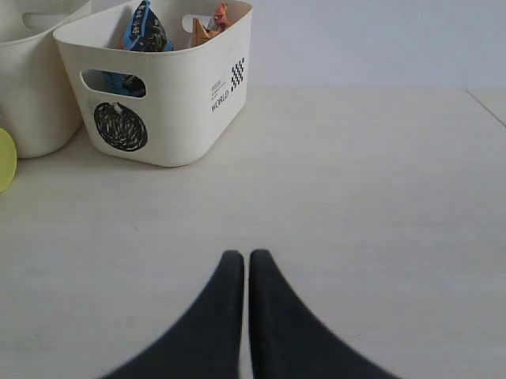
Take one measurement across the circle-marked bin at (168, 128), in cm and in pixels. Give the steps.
Physical span ≈ 23.0 cm
Edge pixels: (71, 83), (246, 83)
Span in the image = 246 - 71 = 175 px
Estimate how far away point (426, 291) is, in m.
0.33
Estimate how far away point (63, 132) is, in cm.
49.2
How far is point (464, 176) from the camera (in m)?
0.46
